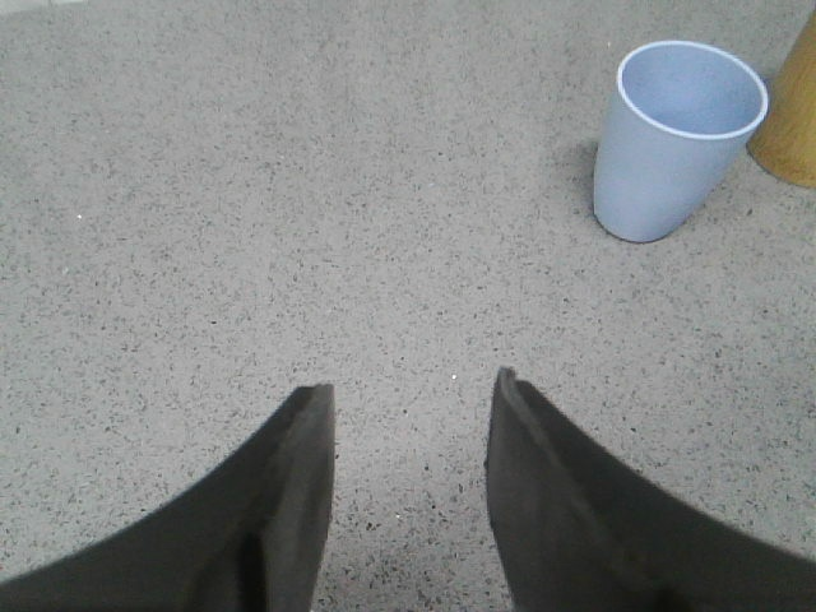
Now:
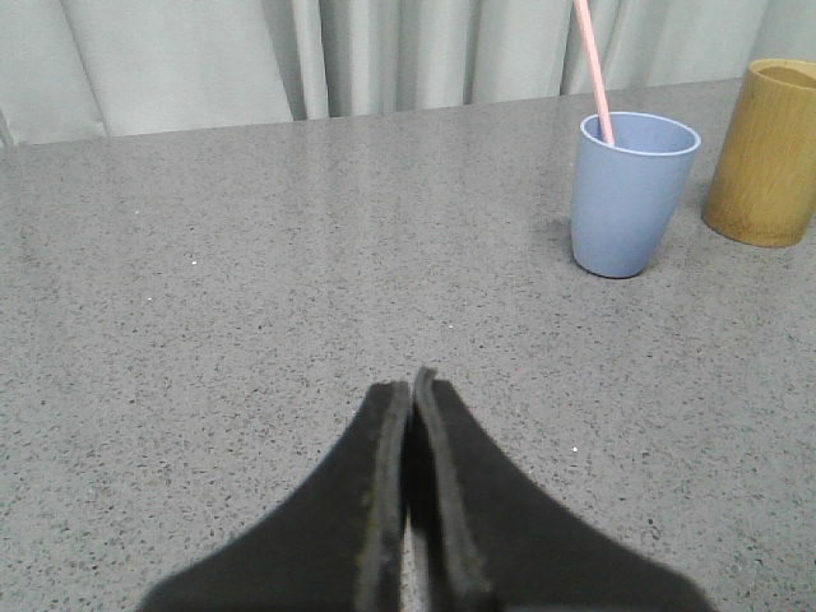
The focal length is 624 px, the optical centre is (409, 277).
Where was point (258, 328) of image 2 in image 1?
[235, 322]
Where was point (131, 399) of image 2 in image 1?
[108, 425]
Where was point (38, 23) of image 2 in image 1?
out of view
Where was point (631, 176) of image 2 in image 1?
[672, 158]
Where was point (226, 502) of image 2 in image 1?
hidden
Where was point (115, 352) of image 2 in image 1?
[85, 359]
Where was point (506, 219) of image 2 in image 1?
[521, 145]
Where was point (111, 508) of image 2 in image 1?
hidden
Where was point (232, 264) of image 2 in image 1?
[204, 223]
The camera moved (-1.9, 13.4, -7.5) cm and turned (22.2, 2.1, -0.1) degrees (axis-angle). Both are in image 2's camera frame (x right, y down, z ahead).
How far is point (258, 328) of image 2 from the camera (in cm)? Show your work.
Match in image 1: (235, 322)
Lens distortion: small
With the camera's turn undone = (235, 322) rotated by (-22.2, -2.1, 0.1) degrees = (188, 588)
Parallax in y = 588 − 328 = 260 px
Pixels from centre = 588 − 277 = 311 px
Depth = (focal length × move down − pixels from centre × move ahead) / parallax = (624 × 13.4 − 311 × (-7.5)) / 260 = (8361.6 − (-2332.5)) / 260 = 10694.1 / 260 = 41.1 cm
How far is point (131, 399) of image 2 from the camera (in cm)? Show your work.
Match in image 1: (108, 425)
Lens distortion: small
With the camera's turn undone = (108, 425) rotated by (-22.2, -2.1, 0.1) degrees = (15, 729)
Parallax in y = 729 − 399 = 330 px
Pixels from centre = 729 − 277 = 452 px
Depth = (focal length × move down − pixels from centre × move ahead) / parallax = (624 × 13.4 − 452 × (-7.5)) / 330 = (8361.6 − (-3390)) / 330 = 11751.6 / 330 = 35.6 cm
